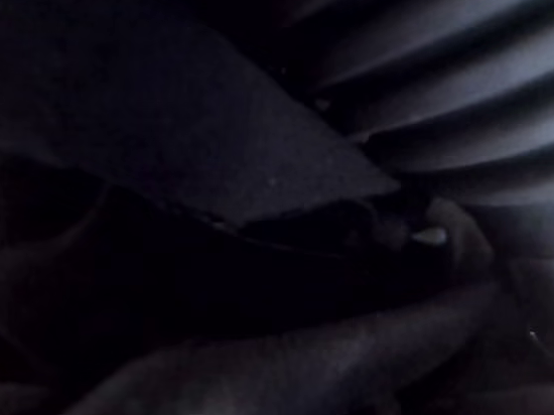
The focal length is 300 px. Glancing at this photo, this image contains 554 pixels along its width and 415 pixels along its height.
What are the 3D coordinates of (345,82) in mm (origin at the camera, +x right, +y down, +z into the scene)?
(14, -26, 64)

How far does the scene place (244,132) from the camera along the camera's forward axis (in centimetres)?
7.0

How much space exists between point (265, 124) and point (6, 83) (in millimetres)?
52

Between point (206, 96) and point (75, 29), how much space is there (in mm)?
27

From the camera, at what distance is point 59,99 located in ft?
0.21

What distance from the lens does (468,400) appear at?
0.06 m

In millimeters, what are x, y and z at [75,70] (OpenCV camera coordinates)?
(-40, -27, 62)

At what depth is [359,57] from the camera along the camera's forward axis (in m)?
0.06

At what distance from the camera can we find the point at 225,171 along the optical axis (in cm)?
7.0

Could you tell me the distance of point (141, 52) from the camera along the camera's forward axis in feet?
0.21

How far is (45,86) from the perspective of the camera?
6.2cm

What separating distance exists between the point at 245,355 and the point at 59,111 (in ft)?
0.20

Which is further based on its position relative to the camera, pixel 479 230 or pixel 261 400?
pixel 479 230

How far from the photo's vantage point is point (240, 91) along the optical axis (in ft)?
0.23

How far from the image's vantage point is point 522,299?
6.9 centimetres

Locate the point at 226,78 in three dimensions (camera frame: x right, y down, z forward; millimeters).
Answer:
(-11, -29, 69)

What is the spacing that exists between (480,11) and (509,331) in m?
0.07

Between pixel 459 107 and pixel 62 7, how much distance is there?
81 millimetres

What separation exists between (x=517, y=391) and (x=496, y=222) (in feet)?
0.12
